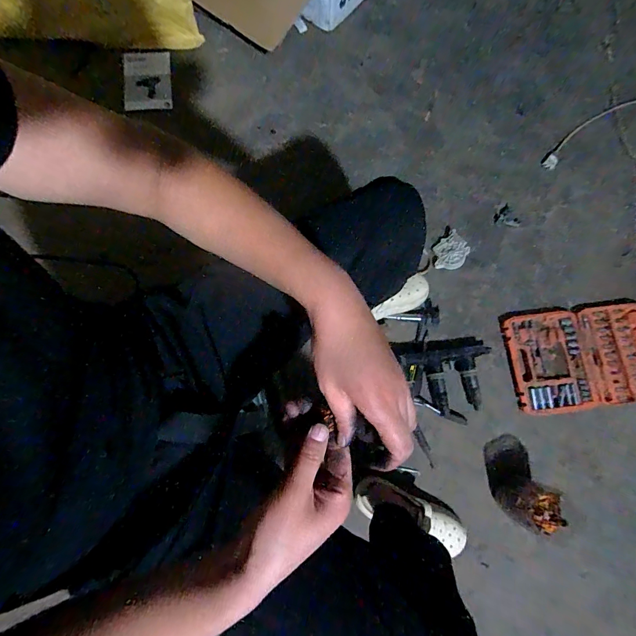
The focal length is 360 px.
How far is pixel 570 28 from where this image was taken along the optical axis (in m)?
1.201

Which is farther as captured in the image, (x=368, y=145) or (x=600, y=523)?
(x=368, y=145)

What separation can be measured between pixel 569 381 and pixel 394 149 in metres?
0.783

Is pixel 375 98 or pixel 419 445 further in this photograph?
pixel 375 98

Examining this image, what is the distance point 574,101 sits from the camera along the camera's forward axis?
1104 millimetres

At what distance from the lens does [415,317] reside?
932 mm

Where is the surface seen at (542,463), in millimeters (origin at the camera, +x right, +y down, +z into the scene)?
(534, 345, 857)

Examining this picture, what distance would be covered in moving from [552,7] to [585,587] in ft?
5.509

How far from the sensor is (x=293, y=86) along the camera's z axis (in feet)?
3.872

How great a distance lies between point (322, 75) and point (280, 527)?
1313mm

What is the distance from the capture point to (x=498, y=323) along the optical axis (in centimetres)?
93.4

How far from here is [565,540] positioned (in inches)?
31.81

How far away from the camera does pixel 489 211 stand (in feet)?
3.370

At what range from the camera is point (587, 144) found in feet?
3.586

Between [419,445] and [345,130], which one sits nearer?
[419,445]

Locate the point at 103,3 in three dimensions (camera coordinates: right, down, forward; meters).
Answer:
(-0.610, -0.896, 1.026)

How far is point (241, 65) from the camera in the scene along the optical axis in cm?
119.0

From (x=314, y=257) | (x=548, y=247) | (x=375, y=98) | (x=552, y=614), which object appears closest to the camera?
(x=314, y=257)

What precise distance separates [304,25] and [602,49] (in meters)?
0.974

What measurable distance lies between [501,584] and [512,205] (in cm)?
95.2

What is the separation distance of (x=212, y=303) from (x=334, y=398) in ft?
0.773

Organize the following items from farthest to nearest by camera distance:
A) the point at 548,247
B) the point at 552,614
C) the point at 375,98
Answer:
the point at 375,98 → the point at 548,247 → the point at 552,614

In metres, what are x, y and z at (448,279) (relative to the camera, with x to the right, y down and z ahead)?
(0.349, -0.101, 0.963)
